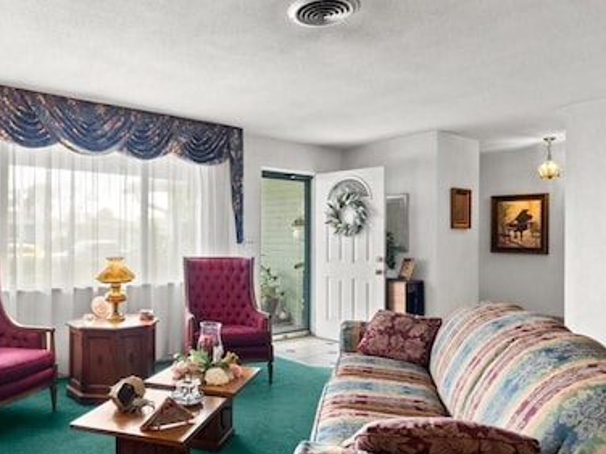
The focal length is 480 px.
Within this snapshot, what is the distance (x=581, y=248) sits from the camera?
457 centimetres

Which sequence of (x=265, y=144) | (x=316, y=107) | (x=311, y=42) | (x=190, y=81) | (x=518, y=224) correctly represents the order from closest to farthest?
(x=311, y=42) < (x=190, y=81) < (x=316, y=107) < (x=265, y=144) < (x=518, y=224)

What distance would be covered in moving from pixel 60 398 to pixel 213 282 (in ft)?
5.29

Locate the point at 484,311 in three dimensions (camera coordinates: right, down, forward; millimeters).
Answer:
(924, 446, 2727)

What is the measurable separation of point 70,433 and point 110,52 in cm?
235

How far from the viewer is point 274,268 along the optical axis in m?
6.41

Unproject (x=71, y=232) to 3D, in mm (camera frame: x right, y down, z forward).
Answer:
(-1949, 46, 3811)

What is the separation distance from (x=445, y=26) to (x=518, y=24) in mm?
378

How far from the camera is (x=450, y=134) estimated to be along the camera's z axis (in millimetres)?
5767

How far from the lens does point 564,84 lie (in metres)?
4.00

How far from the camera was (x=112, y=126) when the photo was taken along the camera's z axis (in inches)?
157

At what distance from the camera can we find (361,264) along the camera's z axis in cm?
554

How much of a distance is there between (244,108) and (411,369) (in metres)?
2.60

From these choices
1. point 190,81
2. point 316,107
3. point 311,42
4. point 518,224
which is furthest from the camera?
point 518,224

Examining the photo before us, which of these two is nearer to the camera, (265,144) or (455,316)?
(455,316)

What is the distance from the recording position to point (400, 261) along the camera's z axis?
19.4ft

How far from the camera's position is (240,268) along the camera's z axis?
446cm

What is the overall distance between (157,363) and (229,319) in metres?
0.82

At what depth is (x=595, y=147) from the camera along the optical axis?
452 centimetres

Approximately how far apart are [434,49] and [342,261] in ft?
9.84

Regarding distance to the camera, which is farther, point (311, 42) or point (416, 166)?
point (416, 166)

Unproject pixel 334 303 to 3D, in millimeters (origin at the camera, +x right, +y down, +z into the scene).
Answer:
(336, 896, 5763)

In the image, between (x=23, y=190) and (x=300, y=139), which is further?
(x=300, y=139)
